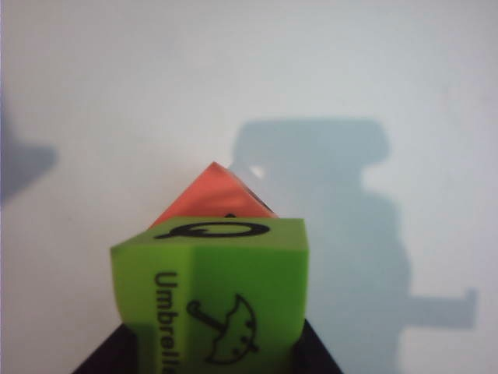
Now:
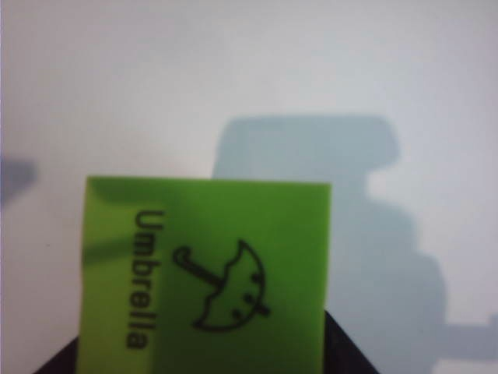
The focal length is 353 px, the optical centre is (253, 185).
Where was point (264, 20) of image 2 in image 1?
[245, 20]
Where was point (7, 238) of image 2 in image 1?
[35, 214]
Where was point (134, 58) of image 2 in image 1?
[136, 57]
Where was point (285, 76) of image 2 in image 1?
[263, 67]
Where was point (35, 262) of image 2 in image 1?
[60, 232]
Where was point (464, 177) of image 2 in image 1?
[414, 143]
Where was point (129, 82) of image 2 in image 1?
[133, 78]
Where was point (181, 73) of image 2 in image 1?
[177, 68]
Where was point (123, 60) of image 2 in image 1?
[127, 59]
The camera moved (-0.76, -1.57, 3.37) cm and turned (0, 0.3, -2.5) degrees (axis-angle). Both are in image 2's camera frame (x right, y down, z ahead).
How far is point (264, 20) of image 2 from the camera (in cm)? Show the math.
In image 1: (245, 20)
Lens distortion: small
With the camera's turn undone = (245, 20) rotated by (0, -0.3, 2.5) degrees = (250, 20)
Disparity in x = 250 − 264 = -14 px
Pixels from centre = 250 − 253 = -3 px
Depth = (focal length × move right − pixels from centre × move ahead) ÷ disparity = (353 × (-0.76) − (-3) × 3.37) ÷ (-14) = (-268.28 − (-10.11)) ÷ (-14) = -258.17 ÷ (-14) = 18.4 cm
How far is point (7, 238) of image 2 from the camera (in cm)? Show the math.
In image 1: (35, 214)
Lens distortion: small
With the camera's turn undone = (35, 214) rotated by (0, -0.3, 2.5) degrees = (31, 204)
Disparity in y = 204 − 238 = -34 px
Pixels from centre = 204 − 185 = 19 px
Depth = (focal length × move down − pixels from centre × move ahead) ÷ disparity = (353 × (-1.57) − 19 × 3.37) ÷ (-34) = (-554.21 − 64.03) ÷ (-34) = -618.24 ÷ (-34) = 18.2 cm
